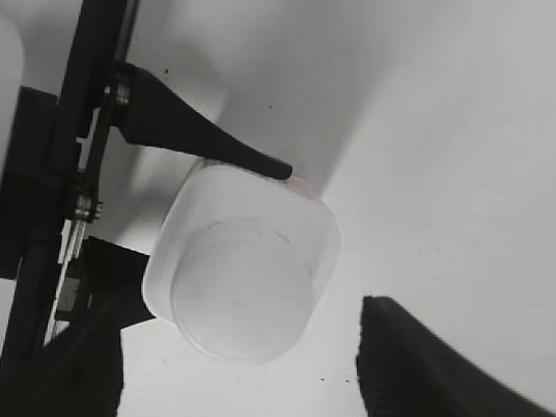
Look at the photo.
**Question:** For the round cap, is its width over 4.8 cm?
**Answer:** No.

